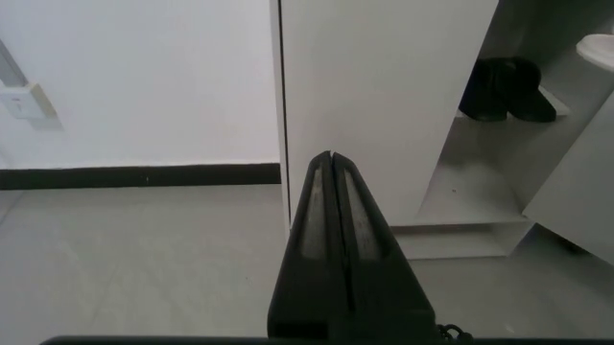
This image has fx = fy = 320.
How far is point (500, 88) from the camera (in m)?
0.516
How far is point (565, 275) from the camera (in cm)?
64.8
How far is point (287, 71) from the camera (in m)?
0.347
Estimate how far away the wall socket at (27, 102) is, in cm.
65.9
